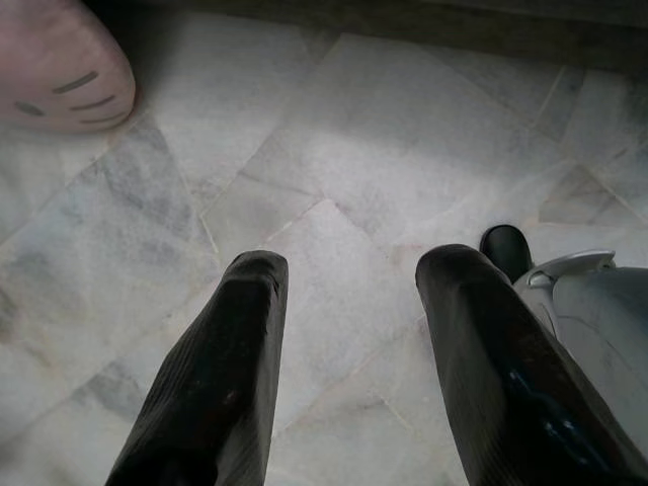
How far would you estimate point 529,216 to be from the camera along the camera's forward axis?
59.8cm

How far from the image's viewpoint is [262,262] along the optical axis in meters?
0.09

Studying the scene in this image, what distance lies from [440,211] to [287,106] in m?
0.29

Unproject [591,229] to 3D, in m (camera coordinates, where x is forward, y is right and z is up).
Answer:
(0.584, 0.380, 0.018)

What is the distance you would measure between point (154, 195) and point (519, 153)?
1.950 ft

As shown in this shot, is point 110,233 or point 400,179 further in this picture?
point 110,233

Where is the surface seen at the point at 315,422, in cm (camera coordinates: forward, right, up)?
(65.9, -1.9, -29.2)

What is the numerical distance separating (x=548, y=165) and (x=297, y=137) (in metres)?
0.38

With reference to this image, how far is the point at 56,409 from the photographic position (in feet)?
2.50

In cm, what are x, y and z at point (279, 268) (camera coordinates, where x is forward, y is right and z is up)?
(9.1, -1.0, -0.6)

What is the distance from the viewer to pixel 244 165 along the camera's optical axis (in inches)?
26.61

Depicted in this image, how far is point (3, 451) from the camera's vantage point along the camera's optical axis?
0.80m

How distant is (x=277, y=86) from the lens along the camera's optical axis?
2.171 ft

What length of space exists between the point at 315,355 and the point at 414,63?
0.48 m

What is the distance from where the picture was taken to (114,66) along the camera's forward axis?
1.987 ft

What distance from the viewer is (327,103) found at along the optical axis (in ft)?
2.12

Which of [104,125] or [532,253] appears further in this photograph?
[104,125]

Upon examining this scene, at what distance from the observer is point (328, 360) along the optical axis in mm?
653

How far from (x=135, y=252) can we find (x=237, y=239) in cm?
19.4

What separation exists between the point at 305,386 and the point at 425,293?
0.60 metres
